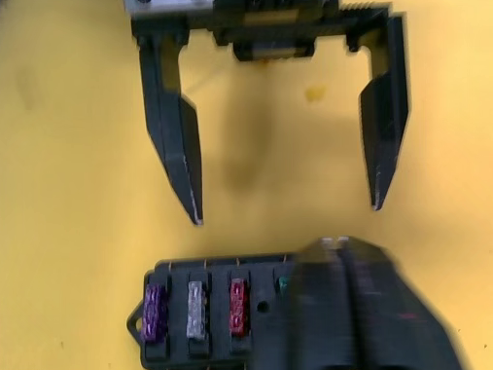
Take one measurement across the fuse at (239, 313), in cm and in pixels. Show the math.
Real size ≈ 2.0 cm
Endpoints: (239, 278), (239, 336)
Size in pixels = 336 - 278 = 58 px
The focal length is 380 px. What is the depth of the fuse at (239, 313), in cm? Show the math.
Depth = focal length · real size / size in pixels = 380 · 2.0 / 58 = 13.1 cm
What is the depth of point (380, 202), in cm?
15.6
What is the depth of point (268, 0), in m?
0.128
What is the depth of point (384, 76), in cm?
14.7
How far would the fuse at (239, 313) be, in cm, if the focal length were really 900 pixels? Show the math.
Depth = focal length · real size / size in pixels = 900 · 2.0 / 58 = 31.0 cm
